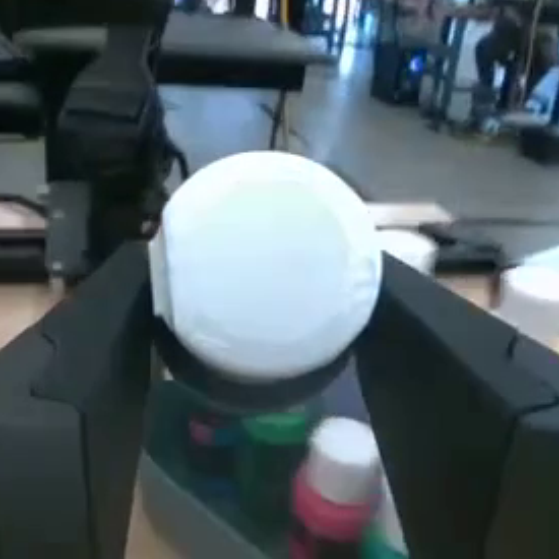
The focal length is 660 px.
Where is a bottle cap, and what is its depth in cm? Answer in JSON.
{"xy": [263, 269], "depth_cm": 8.6}
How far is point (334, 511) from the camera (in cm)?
25.2
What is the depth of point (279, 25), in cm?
118.8
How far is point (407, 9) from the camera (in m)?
4.912
